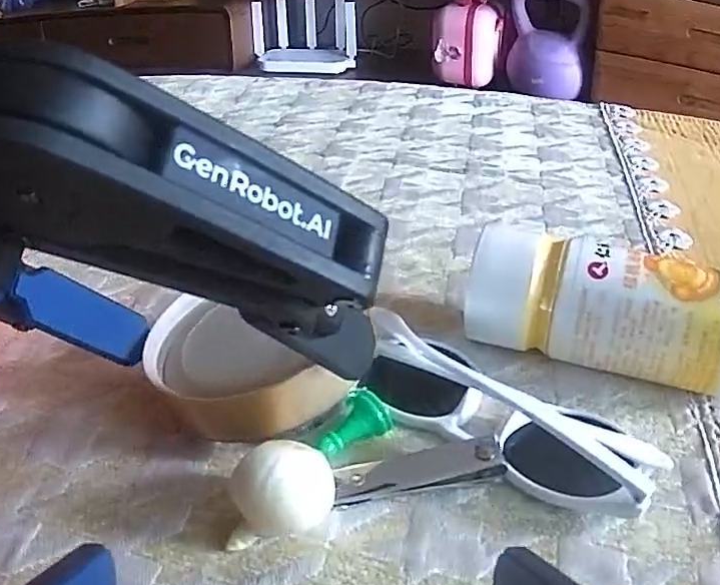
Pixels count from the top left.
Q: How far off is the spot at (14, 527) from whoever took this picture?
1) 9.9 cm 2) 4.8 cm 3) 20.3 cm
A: 3) 20.3 cm
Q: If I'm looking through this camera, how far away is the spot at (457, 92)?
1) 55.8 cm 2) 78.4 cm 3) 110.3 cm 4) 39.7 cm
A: 1) 55.8 cm
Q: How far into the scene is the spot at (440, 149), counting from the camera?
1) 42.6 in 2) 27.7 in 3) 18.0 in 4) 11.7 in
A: 3) 18.0 in
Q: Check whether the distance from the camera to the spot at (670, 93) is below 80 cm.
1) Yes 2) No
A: 2) No
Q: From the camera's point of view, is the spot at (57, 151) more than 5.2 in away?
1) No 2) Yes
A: 1) No
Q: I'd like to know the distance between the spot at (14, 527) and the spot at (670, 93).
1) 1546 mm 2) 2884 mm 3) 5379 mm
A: 1) 1546 mm
